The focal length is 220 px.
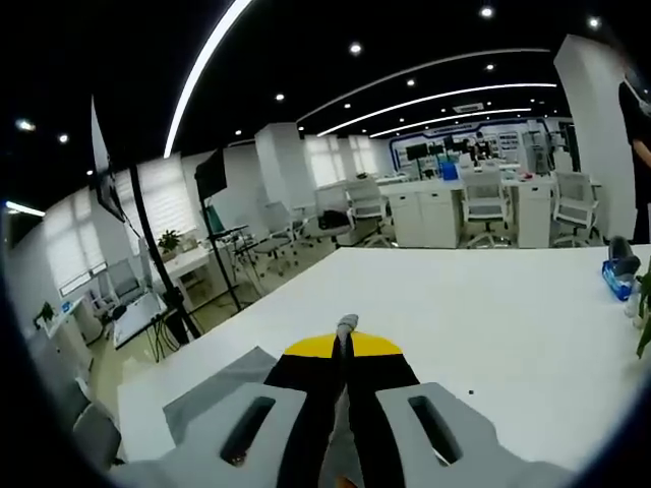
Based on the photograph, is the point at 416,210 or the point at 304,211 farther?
the point at 304,211

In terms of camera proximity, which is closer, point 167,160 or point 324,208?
point 324,208

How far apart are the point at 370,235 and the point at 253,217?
2817mm

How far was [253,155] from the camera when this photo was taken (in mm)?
4822

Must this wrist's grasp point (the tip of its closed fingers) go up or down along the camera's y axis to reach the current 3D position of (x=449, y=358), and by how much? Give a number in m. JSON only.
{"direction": "down", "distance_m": 0.174}

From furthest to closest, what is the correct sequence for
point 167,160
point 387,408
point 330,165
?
point 330,165 → point 167,160 → point 387,408

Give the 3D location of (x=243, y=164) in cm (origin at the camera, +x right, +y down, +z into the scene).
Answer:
(-223.4, -177.7, 463.5)

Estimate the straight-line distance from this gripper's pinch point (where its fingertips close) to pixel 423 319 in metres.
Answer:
0.40

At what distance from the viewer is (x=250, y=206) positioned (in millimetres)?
4744

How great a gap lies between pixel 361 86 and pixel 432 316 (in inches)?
159.50

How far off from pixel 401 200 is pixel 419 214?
0.28 m

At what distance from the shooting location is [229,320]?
63.7 cm

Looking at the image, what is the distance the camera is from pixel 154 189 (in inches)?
124.58

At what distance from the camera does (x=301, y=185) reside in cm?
446.5

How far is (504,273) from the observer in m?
0.49

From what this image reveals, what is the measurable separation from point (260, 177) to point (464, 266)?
16.929 feet

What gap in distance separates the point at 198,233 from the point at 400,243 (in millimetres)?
4005

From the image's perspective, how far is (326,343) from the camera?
102 millimetres

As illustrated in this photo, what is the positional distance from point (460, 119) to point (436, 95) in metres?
2.02

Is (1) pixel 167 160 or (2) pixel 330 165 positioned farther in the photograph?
(2) pixel 330 165

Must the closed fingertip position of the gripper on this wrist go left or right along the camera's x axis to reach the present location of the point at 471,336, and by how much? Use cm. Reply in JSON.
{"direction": "right", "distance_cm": 26.9}

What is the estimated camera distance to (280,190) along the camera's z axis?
4.26 m

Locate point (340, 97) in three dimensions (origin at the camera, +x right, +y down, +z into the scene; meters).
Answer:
(0.070, -2.738, 3.548)

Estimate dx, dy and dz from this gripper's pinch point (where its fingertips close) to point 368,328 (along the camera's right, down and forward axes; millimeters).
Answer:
(66, 162, 354)

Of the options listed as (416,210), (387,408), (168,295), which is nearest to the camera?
(387,408)

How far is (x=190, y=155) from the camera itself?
149.41 inches

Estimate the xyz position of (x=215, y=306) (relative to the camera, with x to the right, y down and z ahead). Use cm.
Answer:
(-160.0, 90.3, 241.7)
